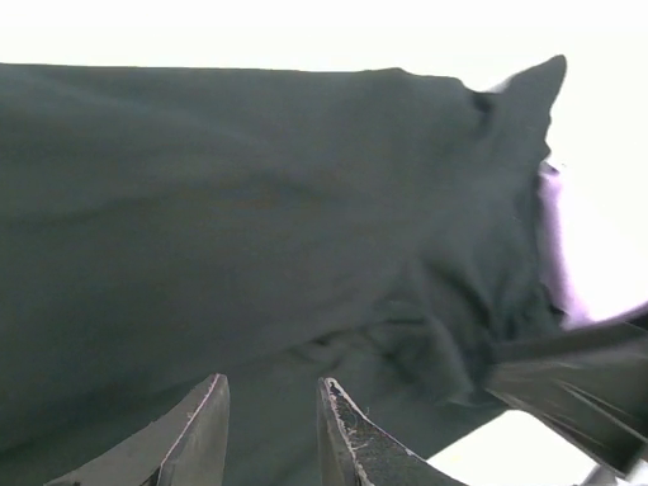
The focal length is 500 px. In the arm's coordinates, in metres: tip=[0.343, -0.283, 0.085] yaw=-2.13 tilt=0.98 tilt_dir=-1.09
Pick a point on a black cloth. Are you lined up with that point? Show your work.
Black cloth: pixel (110, 236)
Spot straight below the gripper: (169, 356)
Gap right in the picture ≈ -0.024 m
Gap up in the picture ≈ 0.048 m
Picture right, in the arm's axes = (cos(yaw), sin(yaw)) = (cos(-2.13), sin(-2.13)) = (-0.531, -0.848)
Picture up, in the arm's axes = (-sin(yaw), cos(yaw)) = (0.848, -0.531)
Move = gap right · picture right + gap up · picture up = -0.024 · (-0.531, -0.848) + 0.048 · (0.848, -0.531) = (0.053, -0.005) m
Goal = tip + move = (0.343, -0.283) + (0.053, -0.005) = (0.396, -0.288) m
Distance to move = √(0.053² + (-0.005)²) = 0.053 m
Lined up (within 0.02 m)? 0.053 ≥ 0.02, so no
